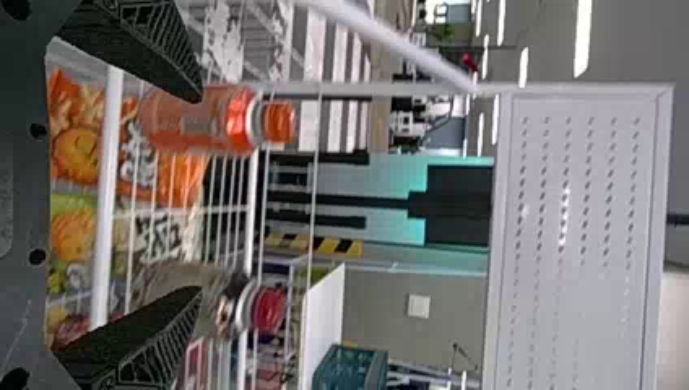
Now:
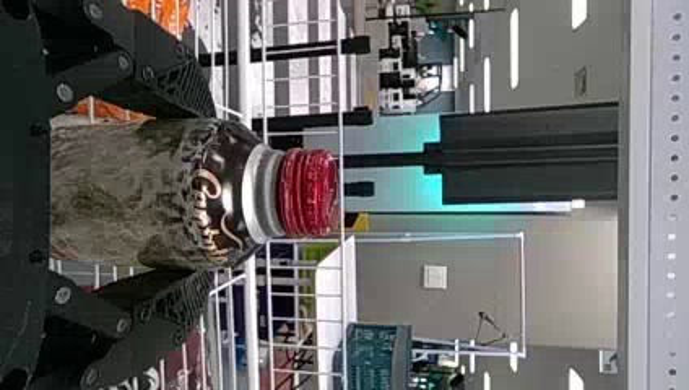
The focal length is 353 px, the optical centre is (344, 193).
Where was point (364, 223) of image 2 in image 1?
[358, 250]
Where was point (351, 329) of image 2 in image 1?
[334, 349]
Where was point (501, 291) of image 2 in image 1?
[479, 325]
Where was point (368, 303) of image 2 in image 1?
[355, 324]
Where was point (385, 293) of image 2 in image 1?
[372, 317]
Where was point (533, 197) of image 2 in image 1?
hidden
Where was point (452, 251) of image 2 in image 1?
[435, 284]
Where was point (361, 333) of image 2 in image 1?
[343, 354]
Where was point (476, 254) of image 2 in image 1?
[459, 288]
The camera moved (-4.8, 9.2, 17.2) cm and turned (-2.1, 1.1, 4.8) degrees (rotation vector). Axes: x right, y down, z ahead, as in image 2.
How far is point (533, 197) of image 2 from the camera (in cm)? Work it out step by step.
In image 1: hidden, so can't triangulate
Depth ≈ 124.4 cm
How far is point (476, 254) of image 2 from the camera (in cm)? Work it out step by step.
In image 1: (459, 288)
Lens distortion: small
With the camera's turn undone = (459, 288) rotated by (2.1, -1.1, -4.8) degrees = (457, 264)
Shift in x = 457 - 476 = -19 px
Pixels from centre = 457 - 344 = 113 px
Depth = (focal length * move right - pixels from centre * move ahead) / shift = (353 * (-4.8) - 113 * 17.2) / (-19) = (-1694.4 - 1943.6) / (-19) = -3638 / (-19) = 191.5 cm
